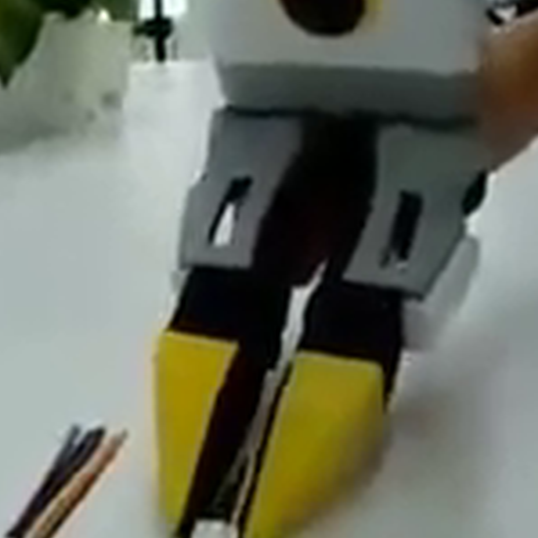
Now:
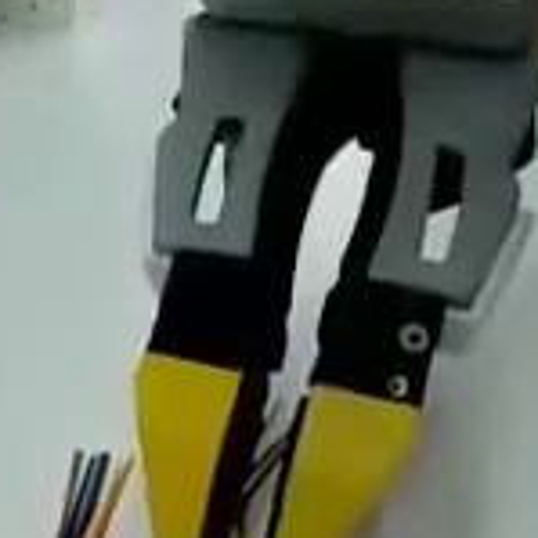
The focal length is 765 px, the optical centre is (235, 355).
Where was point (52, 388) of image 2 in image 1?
[65, 383]
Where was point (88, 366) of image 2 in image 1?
[101, 368]
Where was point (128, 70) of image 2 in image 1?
[172, 168]
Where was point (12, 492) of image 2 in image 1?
[13, 455]
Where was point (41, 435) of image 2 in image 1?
[48, 415]
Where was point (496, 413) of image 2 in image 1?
[492, 404]
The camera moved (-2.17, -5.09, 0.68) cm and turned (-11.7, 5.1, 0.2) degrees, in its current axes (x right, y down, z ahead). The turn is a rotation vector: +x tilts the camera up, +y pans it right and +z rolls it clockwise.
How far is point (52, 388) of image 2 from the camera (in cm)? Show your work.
In image 1: (65, 383)
Lens distortion: small
With the camera's turn undone = (65, 383) rotated by (11.7, -5.1, -0.2) degrees = (-11, 225)
Parallax in y = 225 - 388 = -163 px
Pixels from centre = 225 - 355 = -130 px
Depth = (focal length * move down - pixels from centre * move ahead) / parallax = (765 * (-5.09) - (-130) * 0.68) / (-163) = (-3893.85 - (-88.4)) / (-163) = -3805.45 / (-163) = 23.3 cm
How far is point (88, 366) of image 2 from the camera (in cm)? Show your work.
In image 1: (101, 368)
Lens distortion: small
With the camera's turn undone = (101, 368) rotated by (11.7, -5.1, -0.2) degrees = (26, 209)
Parallax in y = 209 - 366 = -157 px
Pixels from centre = 209 - 355 = -146 px
Depth = (focal length * move down - pixels from centre * move ahead) / parallax = (765 * (-5.09) - (-146) * 0.68) / (-157) = (-3893.85 - (-99.28)) / (-157) = -3794.57 / (-157) = 24.2 cm
